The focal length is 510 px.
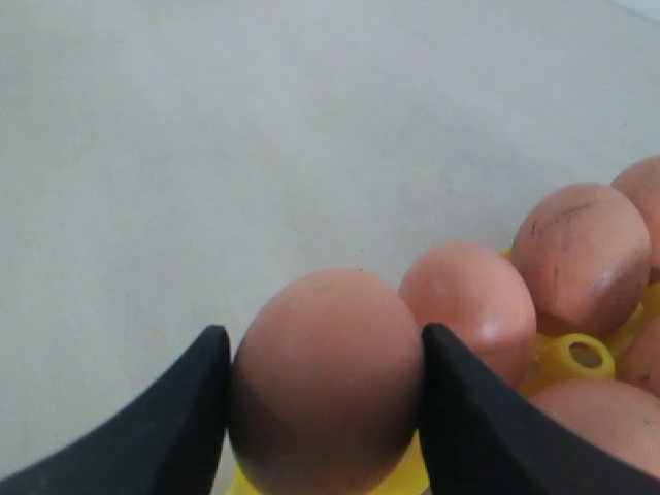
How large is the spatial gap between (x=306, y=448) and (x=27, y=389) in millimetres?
158

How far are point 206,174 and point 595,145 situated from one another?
9.26 inches

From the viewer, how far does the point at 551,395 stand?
12.7 cm

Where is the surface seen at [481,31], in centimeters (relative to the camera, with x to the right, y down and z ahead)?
(12.8, -16.3, 42.9)

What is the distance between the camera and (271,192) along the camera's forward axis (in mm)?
281

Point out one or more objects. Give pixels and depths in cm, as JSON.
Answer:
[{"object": "orange-brown egg", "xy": [323, 413], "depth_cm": 8.7}]

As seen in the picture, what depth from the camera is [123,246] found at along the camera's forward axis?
250 mm

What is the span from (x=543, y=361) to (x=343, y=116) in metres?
0.220

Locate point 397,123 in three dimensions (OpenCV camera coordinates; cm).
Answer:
(4.5, -6.7, 33.1)

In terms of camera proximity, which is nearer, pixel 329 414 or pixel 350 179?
pixel 329 414

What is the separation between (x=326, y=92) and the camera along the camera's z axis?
35.8cm

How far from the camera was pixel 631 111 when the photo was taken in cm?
34.2

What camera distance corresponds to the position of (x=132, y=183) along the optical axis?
0.286m

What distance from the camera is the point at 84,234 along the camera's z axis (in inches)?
10.10

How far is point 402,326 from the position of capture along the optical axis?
100 mm

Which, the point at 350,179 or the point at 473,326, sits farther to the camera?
the point at 350,179

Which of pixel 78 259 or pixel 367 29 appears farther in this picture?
pixel 367 29

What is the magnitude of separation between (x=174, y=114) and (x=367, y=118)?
12.7cm
